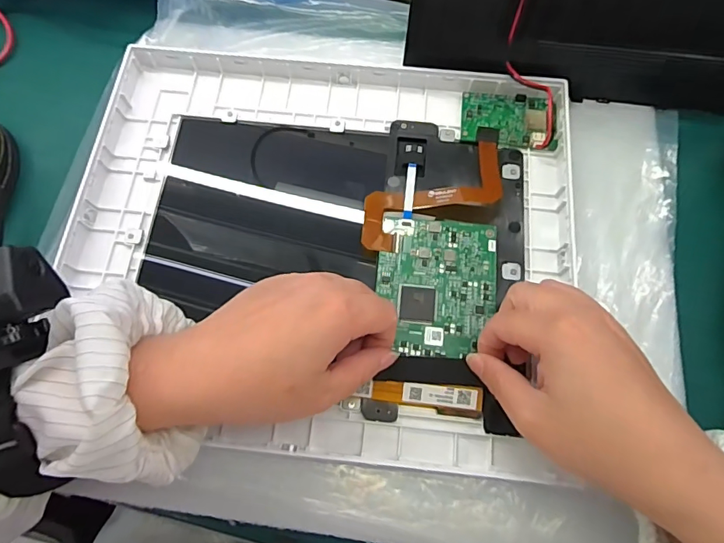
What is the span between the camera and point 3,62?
371 millimetres

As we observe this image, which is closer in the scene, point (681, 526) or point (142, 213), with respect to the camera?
point (681, 526)

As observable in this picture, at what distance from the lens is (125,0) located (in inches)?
16.31

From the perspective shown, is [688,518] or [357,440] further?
[357,440]

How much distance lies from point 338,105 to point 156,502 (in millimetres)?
270

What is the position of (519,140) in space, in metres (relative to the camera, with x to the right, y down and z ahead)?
(0.106, -0.088, 0.312)

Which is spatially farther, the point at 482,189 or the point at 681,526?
the point at 482,189

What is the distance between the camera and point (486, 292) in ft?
0.89

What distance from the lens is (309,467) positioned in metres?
0.25

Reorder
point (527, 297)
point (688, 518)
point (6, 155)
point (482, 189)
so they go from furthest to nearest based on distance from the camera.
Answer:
point (6, 155), point (482, 189), point (527, 297), point (688, 518)

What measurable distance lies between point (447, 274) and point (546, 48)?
0.530 feet

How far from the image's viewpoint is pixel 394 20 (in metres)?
0.34

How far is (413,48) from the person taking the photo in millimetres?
311

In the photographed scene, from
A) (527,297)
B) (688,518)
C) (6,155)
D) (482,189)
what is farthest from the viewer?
(6,155)

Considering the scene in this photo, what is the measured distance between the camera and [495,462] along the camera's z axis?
0.819 feet

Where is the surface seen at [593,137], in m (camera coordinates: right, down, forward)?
(0.161, -0.093, 0.322)

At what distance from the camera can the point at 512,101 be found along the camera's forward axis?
1.058 ft

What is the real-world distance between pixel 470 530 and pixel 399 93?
0.908ft

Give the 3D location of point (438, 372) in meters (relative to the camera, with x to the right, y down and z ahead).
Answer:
(0.042, 0.056, 0.258)

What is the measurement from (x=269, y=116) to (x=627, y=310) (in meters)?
0.26

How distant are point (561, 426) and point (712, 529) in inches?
2.38

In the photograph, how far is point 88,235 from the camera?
296 mm

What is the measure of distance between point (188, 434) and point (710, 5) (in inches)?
14.67
